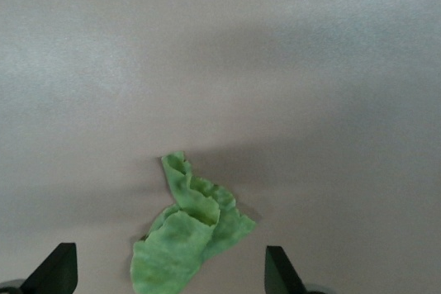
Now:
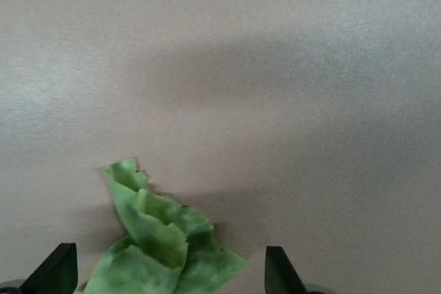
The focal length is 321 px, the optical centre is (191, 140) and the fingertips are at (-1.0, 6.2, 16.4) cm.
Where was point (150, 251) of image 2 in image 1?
[192, 214]
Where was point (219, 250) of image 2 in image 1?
[239, 216]
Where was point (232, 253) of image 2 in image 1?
[247, 218]
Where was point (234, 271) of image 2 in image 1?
[248, 230]
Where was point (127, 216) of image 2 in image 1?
[177, 190]
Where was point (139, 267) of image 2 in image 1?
[185, 224]
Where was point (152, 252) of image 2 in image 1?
[194, 215]
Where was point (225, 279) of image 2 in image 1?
[241, 235]
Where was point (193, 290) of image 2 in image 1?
[220, 241]
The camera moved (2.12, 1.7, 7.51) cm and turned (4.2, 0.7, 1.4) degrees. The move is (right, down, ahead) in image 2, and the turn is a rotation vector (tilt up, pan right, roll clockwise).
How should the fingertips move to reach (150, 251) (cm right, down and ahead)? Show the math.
In image 1: (192, 214)
Lens distortion: small
Without the rotation = (192, 214) rotated by (-4.2, -0.7, -1.4) degrees = (190, 239)
Shift in x = 190 − 150 = 40 px
Pixels from centre = 190 − 191 = -1 px
Depth = (focal length × move right − pixels from centre × move ahead) / shift = (321 × 2.12 − (-1) × 7.51) / 40 = (680.52 − (-7.51)) / 40 = 688.03 / 40 = 17.2 cm
Right of the camera = (x − centre x) × depth / focal length = (150 − 191) × 17.2 / 321 = -2.2 cm
Down from the camera = (y − centre y) × depth / focal length = (251 − 140) × 17.2 / 321 = 5.9 cm
From the fingertips = (right, down, depth) − fingertips = (-2.2, 5.9, 17.2) − (-1.0, 6.2, 16.4) = (-1.2, -0.3, 0.8) cm
Would closing now pinch that exact spot? maybe
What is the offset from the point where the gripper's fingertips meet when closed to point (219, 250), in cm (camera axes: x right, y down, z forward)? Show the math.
In image 1: (239, 216)
Lens distortion: small
Without the rotation = (239, 216) rotated by (-4.2, -0.7, -1.4) degrees = (238, 240)
Shift in x = 238 − 219 = 19 px
Pixels from centre = 238 − 191 = 47 px
Depth = (focal length × move right − pixels from centre × move ahead) / shift = (321 × 2.12 − 47 × 7.51) / 19 = (680.52 − 352.97) / 19 = 327.55 / 19 = 17.2 cm
Right of the camera = (x − centre x) × depth / focal length = (219 − 191) × 17.2 / 321 = 1.5 cm
Down from the camera = (y − centre y) × depth / focal length = (250 − 140) × 17.2 / 321 = 5.9 cm
From the fingertips = (right, down, depth) − fingertips = (1.5, 5.9, 17.2) − (-1.0, 6.2, 16.4) = (2.5, -0.3, 0.8) cm
Would closing now pinch that exact spot? maybe
